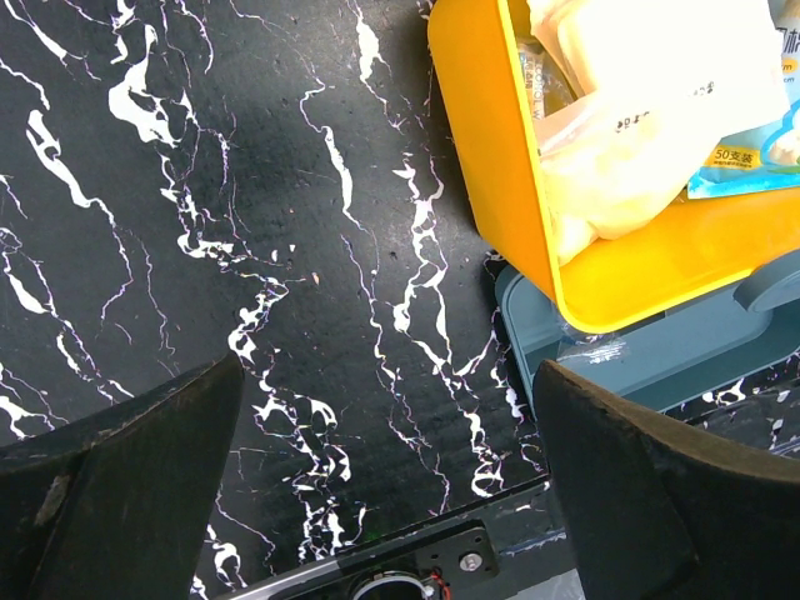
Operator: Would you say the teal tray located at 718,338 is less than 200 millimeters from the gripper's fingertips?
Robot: no
